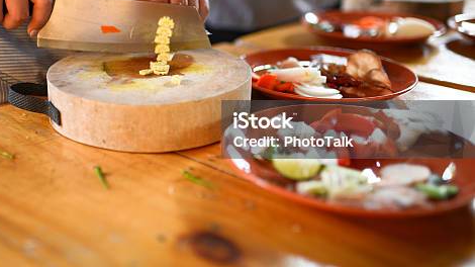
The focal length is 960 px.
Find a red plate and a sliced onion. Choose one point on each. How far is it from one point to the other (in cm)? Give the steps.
Red plate: at (391, 69), depth ≈ 117.6 cm
Sliced onion: at (403, 174), depth ≈ 86.0 cm
Difference across the image ≈ 11.1 cm
Depth difference = 117.6 - 86.0 = 31.6 cm
Total distance = sqrt(difference across the image^2 + depth difference^2) = sqrt(11.1^2 + 31.6^2) = 33.5 cm
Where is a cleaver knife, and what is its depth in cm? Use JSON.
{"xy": [100, 21], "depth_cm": 104.3}
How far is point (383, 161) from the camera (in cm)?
89.6
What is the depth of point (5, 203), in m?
0.852
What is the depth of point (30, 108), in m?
1.011
